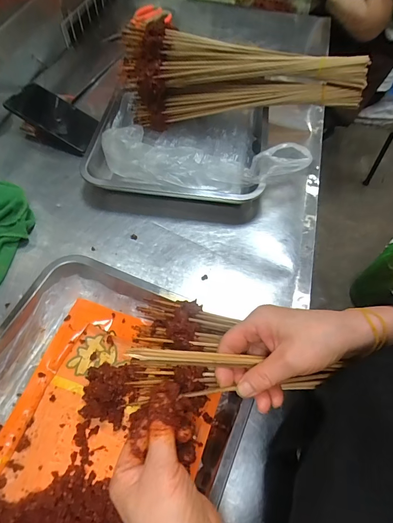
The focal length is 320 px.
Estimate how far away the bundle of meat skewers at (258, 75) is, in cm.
56.9
